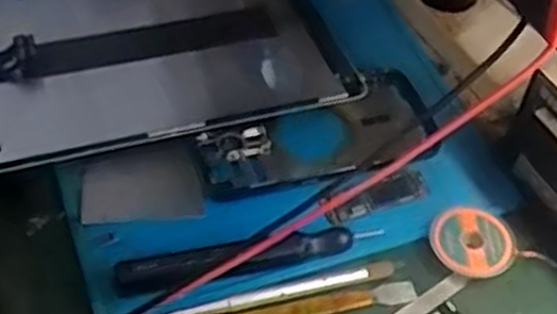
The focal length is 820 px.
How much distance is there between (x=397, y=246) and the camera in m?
0.443

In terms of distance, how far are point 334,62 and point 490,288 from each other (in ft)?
0.540

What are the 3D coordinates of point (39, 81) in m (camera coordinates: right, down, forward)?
(-0.146, -0.046, 0.500)

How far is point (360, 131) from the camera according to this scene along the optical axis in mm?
503

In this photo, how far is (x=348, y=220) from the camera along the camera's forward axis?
45.0cm

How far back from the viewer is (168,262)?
41.0cm

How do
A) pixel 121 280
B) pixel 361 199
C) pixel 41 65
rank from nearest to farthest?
1. pixel 121 280
2. pixel 361 199
3. pixel 41 65

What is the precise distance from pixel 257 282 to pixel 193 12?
211mm

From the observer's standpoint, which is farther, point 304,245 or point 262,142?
point 262,142

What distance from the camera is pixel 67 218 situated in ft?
1.463

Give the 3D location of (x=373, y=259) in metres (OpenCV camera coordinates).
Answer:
(0.051, 0.054, 0.437)

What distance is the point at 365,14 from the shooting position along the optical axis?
54.8 centimetres

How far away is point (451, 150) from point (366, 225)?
3.12 inches

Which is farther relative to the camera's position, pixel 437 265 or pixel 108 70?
pixel 108 70

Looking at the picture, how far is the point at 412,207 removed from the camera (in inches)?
17.97

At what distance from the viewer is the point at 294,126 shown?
485mm

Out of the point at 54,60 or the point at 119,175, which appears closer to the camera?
the point at 119,175

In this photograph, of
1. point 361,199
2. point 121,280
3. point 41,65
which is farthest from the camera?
point 41,65

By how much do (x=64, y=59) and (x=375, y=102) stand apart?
7.76 inches

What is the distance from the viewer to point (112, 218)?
1.449 feet

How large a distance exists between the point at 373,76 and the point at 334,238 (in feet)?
0.405

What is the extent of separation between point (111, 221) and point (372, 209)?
14.3 cm

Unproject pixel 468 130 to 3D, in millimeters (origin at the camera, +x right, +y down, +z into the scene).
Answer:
(116, -16, 498)
